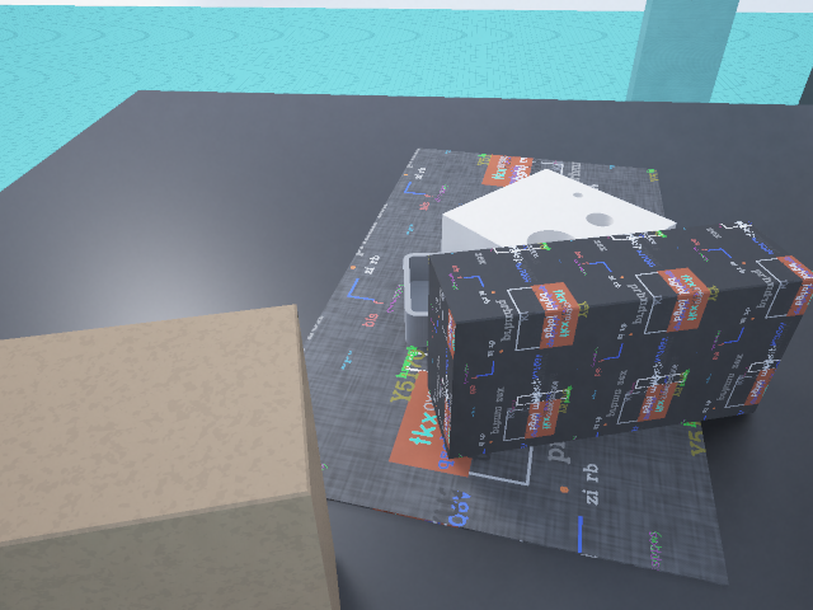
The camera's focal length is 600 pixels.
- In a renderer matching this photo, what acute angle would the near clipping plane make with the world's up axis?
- 38 deg.
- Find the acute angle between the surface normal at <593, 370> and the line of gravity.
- 90 deg.
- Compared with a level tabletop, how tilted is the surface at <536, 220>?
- 0 deg.
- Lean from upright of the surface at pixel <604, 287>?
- 90 deg.
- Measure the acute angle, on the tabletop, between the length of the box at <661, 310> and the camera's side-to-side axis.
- 10 deg.
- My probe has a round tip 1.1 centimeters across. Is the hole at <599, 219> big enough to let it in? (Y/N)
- Y.
